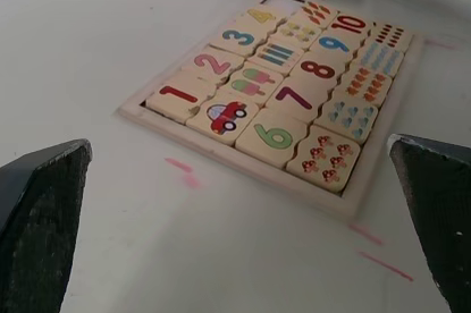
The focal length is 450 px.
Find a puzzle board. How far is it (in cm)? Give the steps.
Location: (288, 94)
Edge pixels: (200, 43), (388, 131)
Size in pixels = √((388 - 200)² + (131 - 43)²) = 208 px
True size ≈ 12.6 cm
Distance = focal length × true size / size in pixels = 450 × 12.6 / 208 = 27.3 cm
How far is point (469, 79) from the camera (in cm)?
29.7
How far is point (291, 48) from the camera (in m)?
0.302
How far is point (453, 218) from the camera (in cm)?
7.9
